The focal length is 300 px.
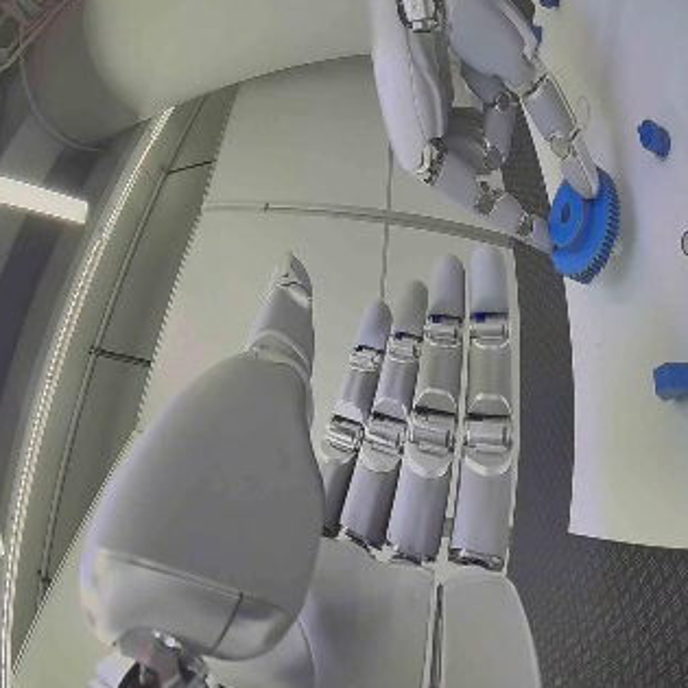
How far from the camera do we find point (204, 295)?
110.4 centimetres

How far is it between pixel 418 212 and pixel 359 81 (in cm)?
75.7

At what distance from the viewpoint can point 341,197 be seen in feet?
3.89

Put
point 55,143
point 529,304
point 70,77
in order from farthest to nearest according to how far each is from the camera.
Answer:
point 55,143, point 70,77, point 529,304

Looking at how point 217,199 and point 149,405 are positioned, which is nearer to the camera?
point 149,405

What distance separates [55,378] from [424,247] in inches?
80.24

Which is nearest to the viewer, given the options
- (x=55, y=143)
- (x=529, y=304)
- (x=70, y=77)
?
(x=529, y=304)

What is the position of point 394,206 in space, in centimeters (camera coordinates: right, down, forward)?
(21.2, -44.1, 116.3)

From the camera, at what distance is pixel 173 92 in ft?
4.02

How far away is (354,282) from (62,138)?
6.908ft

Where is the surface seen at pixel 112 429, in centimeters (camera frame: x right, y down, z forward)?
(-135.2, 40.1, 136.2)

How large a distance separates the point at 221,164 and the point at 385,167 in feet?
2.60

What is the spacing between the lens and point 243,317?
3.496ft

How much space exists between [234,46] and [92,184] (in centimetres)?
121.8

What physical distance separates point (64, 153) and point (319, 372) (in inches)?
82.67

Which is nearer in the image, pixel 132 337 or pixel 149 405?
pixel 149 405

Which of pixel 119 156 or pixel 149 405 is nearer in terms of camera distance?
pixel 149 405

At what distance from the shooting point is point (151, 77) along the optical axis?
3.653 feet

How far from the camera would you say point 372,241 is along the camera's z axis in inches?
44.22

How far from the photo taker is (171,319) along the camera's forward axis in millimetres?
1083

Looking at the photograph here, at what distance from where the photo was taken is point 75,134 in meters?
1.24

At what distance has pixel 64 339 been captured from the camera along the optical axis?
4.113 ft

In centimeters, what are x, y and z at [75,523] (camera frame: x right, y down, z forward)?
(-160.1, 88.8, 117.2)
